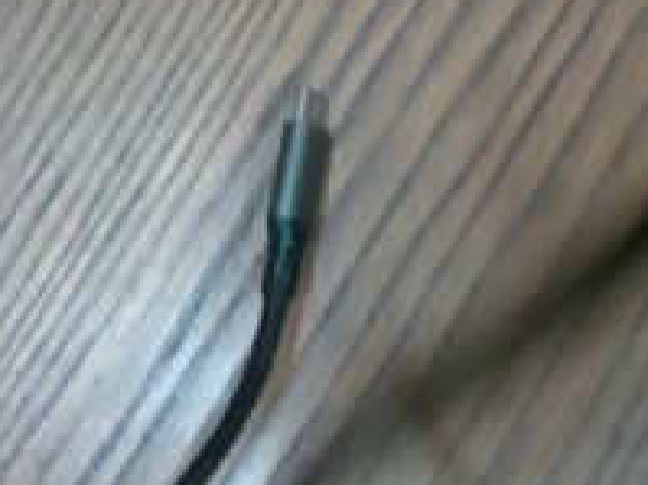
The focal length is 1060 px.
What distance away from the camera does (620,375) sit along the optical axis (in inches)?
8.55

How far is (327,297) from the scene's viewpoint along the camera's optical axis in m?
0.222

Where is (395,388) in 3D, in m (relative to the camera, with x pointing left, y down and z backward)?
(-0.015, 0.030, -0.221)

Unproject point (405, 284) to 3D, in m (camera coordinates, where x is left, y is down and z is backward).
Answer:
(-0.017, 0.009, -0.221)

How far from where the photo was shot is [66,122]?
0.742 feet

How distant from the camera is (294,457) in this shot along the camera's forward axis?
223 mm

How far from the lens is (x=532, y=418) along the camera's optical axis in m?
0.219

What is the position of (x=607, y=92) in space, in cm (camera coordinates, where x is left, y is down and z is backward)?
(-6.0, -3.1, -21.7)

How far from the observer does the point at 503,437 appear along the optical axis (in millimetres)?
219

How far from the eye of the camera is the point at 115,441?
226 mm

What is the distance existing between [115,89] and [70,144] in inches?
0.59

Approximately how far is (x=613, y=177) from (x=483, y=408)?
0.055m

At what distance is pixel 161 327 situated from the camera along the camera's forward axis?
0.225m

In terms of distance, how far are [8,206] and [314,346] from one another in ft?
0.231

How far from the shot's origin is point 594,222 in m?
0.217

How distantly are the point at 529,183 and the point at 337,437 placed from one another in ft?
0.216

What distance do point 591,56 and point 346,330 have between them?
0.077 metres

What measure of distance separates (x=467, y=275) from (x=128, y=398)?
7.5 centimetres
